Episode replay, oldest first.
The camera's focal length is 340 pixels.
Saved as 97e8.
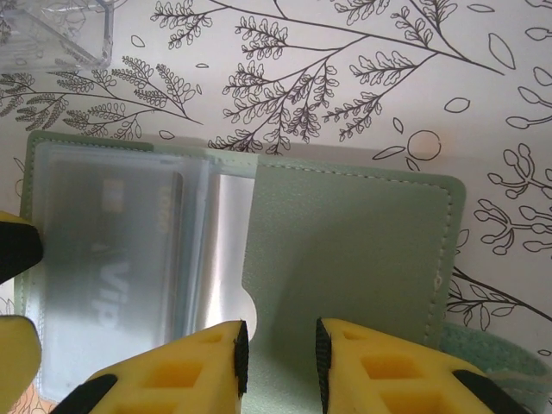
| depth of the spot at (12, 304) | 14.8 centimetres |
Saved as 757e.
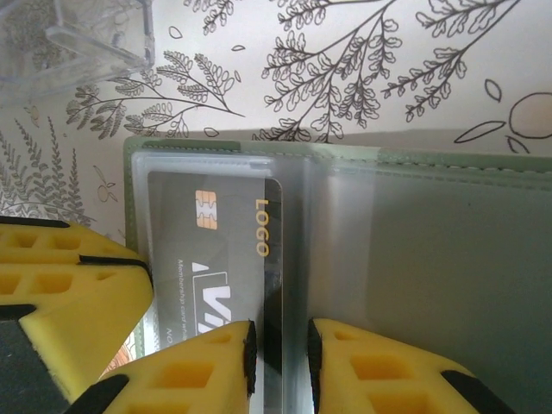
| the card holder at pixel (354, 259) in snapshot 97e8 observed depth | 9.7 centimetres |
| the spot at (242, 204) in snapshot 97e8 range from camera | 11.4 centimetres |
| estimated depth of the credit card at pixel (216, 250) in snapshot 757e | 10.1 centimetres |
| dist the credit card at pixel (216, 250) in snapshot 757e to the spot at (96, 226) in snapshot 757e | 9.4 centimetres |
